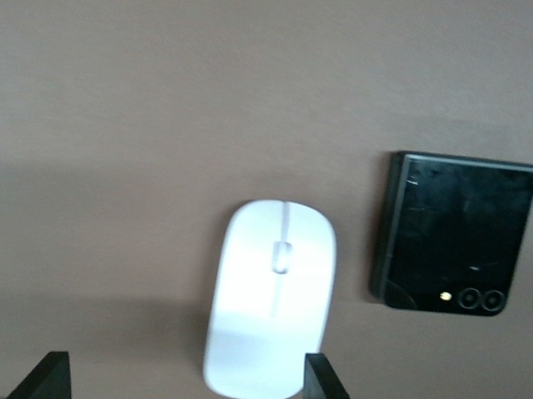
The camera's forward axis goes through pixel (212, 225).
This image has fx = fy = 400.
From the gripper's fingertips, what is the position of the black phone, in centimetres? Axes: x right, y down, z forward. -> (13.4, -7.0, 3.8)
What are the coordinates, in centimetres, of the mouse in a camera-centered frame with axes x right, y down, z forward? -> (3.1, 1.5, 19.0)
